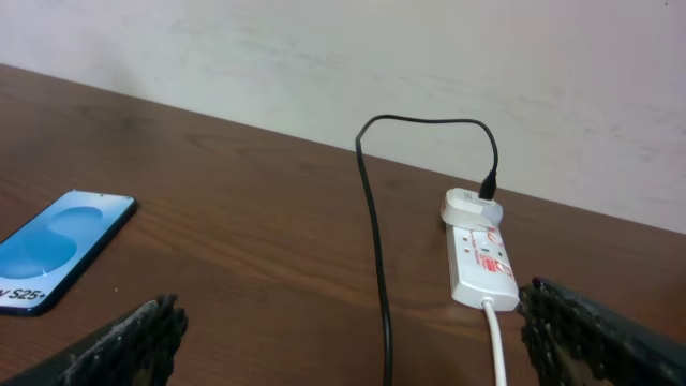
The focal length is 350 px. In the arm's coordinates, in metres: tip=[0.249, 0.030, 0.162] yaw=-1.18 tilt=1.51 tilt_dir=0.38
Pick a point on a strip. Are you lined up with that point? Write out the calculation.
Strip: at (478, 249)
Going straight down, the gripper lands: below the image
Error right in the image: about 0.183 m
Error up in the image: about 0.249 m
Image right, in the arm's axes = (cos(yaw), sin(yaw)) = (cos(-1.18), sin(-1.18)) = (0.381, -0.925)
Image up, in the arm's axes = (-sin(yaw), cos(yaw)) = (0.925, 0.381)
Move = error right * image right + error up * image up = 0.183 * (0.381, -0.925) + 0.249 * (0.925, 0.381) = (0.300, -0.074) m
New position = tip + move = (0.249, 0.030) + (0.300, -0.074) = (0.549, -0.044) m
Length of the move = sqrt(0.300^2 + (-0.074)^2) = 0.309 m
Lined up (within 0.02 m)? 0.309 >= 0.02, so no
